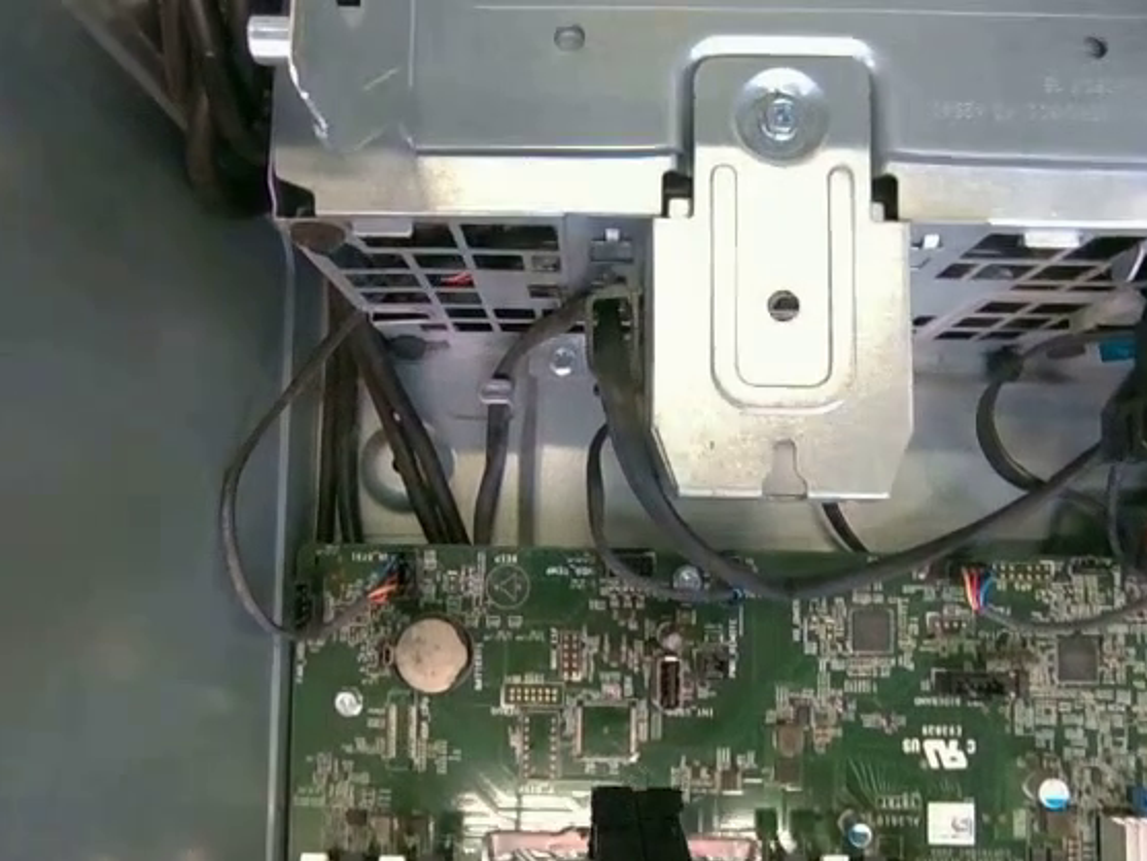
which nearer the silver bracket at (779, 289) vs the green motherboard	the silver bracket
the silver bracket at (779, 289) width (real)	0.048 m
